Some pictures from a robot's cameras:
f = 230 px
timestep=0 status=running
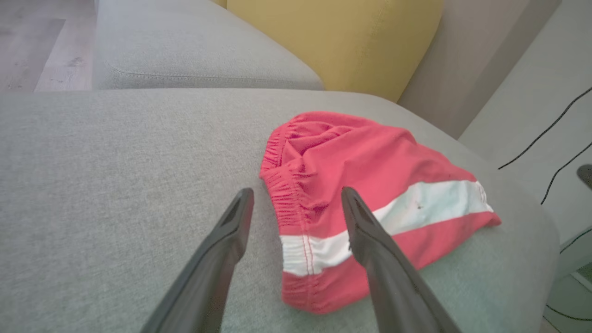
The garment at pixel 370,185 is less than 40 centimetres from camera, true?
yes
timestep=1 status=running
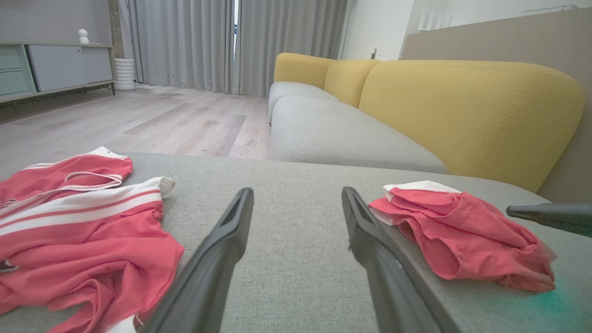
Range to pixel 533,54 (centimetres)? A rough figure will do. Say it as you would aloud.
eighty-one centimetres
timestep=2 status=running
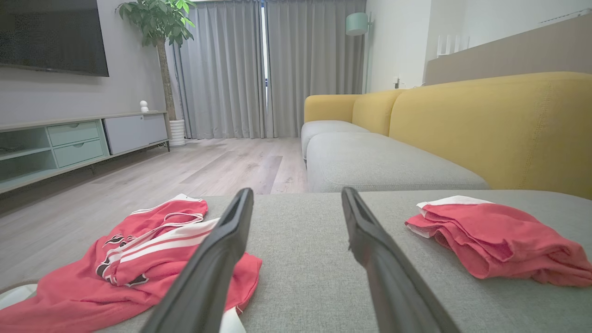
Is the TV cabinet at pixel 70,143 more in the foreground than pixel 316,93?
yes
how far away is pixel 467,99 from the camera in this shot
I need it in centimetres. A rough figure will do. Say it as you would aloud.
ninety-one centimetres
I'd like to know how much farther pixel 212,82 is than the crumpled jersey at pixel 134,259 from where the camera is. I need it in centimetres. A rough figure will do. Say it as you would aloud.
three hundred forty-two centimetres
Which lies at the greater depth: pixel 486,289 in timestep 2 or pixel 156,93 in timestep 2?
pixel 156,93 in timestep 2
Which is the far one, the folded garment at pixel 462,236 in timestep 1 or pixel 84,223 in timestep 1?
the folded garment at pixel 462,236 in timestep 1
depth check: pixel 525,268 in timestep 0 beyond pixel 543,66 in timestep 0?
no
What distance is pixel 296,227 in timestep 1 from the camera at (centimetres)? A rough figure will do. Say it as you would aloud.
twenty-seven centimetres
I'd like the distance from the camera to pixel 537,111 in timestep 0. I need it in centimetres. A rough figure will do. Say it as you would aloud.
seventy-six centimetres
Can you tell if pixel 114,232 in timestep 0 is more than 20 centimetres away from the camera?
no
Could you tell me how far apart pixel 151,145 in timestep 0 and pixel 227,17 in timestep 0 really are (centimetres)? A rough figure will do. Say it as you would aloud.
ninety-five centimetres
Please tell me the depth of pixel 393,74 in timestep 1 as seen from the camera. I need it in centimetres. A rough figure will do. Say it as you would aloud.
one hundred twenty-five centimetres
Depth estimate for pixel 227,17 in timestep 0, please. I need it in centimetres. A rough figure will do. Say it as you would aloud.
ninety-one centimetres
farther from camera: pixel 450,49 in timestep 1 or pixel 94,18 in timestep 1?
pixel 94,18 in timestep 1
